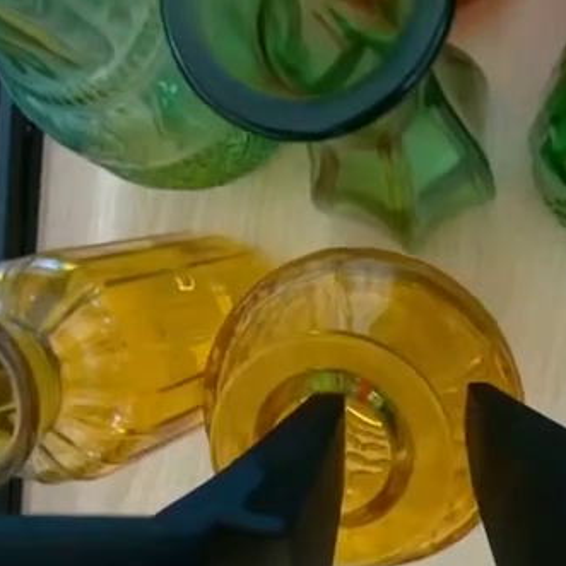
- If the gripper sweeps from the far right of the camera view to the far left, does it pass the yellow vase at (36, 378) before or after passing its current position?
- after
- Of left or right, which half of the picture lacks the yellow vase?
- right
